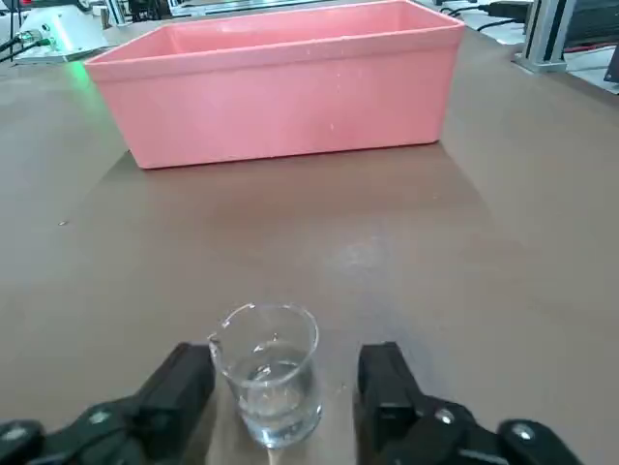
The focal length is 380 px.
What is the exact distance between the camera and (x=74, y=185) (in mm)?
362

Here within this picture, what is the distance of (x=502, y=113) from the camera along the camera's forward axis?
41.2 cm

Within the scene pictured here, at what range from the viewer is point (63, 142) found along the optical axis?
1.518ft

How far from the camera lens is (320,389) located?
168 millimetres

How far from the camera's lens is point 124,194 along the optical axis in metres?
0.338

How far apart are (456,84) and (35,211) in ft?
1.687

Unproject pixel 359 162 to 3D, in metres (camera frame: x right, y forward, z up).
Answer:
(0.043, 0.347, 0.069)

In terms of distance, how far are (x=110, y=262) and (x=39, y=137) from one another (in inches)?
13.98

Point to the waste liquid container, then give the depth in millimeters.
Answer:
(281, 77), 315 millimeters

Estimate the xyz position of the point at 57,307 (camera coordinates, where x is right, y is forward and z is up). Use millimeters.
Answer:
(-156, 226, -43)

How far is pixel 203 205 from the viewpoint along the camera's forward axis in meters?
0.309

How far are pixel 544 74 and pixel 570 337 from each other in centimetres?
47.9

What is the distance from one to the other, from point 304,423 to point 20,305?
197mm

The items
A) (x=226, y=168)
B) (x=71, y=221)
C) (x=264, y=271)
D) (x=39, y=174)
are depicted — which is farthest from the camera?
(x=39, y=174)

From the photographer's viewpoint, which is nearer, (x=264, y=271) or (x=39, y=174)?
(x=264, y=271)

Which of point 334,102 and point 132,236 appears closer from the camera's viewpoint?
point 132,236

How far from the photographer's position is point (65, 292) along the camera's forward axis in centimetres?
23.7

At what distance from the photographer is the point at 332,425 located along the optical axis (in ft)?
0.507
